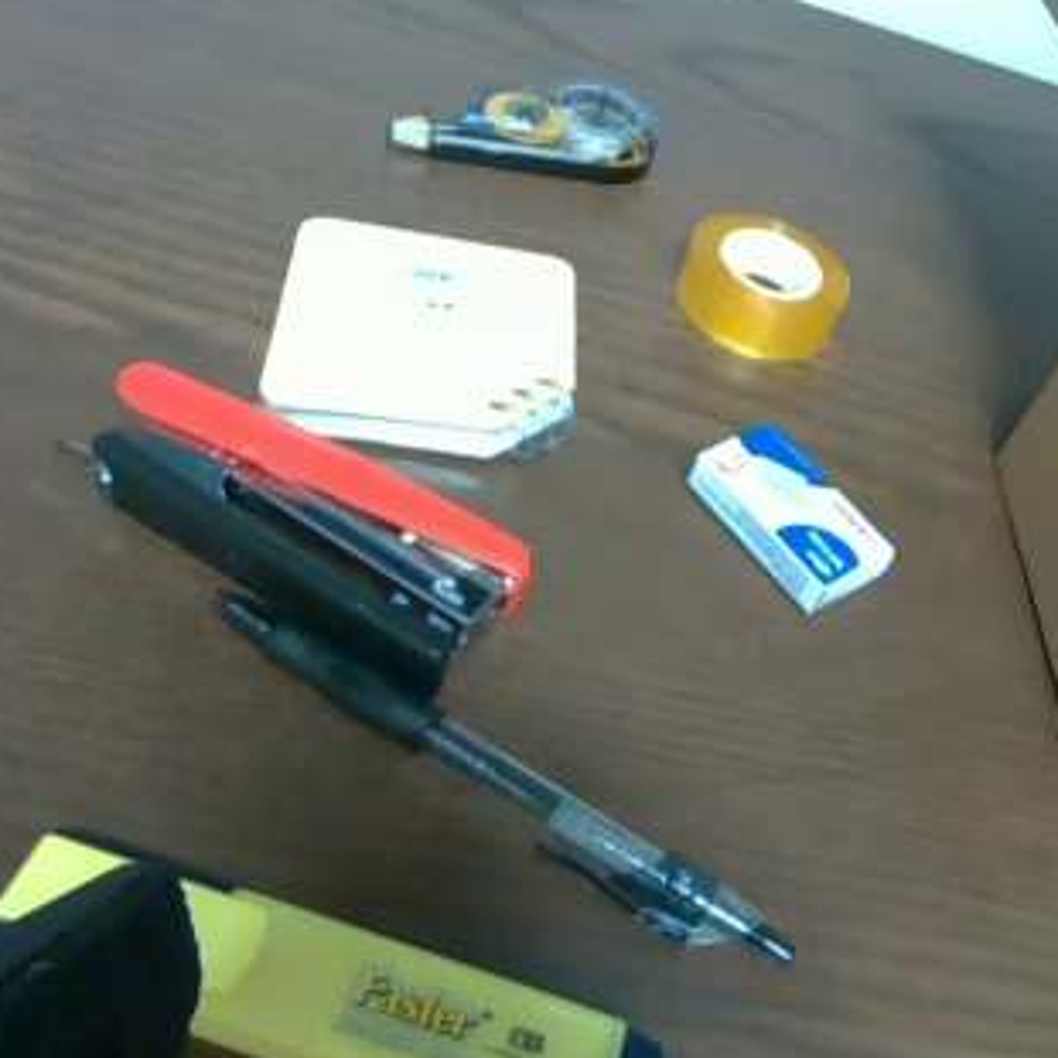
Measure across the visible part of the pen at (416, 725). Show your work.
True size ~ 13.3 cm
Opposite edges: (220, 594), (734, 937)
Apparent size = sqrt((734 - 220)**2 + (937 - 594)**2) = 618 px
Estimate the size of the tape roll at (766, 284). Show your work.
True size ~ 5.2 cm
Opposite edges: (688, 263), (840, 313)
Apparent size = sqrt((840 - 688)**2 + (313 - 263)**2) = 160 px
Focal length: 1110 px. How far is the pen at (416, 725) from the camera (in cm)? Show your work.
Distance = focal length * true size / apparent size = 1110 * 13.3 / 618 = 23.9 cm
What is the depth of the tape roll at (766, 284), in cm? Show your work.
Distance = focal length * true size / apparent size = 1110 * 5.2 / 160 = 36.1 cm
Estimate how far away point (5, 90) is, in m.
0.335
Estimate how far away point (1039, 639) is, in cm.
31.9
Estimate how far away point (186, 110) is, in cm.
35.5
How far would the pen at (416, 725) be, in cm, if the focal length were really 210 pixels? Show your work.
Distance = focal length * true size / apparent size = 210 * 13.3 / 618 = 4.5 cm
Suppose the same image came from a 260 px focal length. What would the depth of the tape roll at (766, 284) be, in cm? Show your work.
Distance = focal length * true size / apparent size = 260 * 5.2 / 160 = 8.4 cm
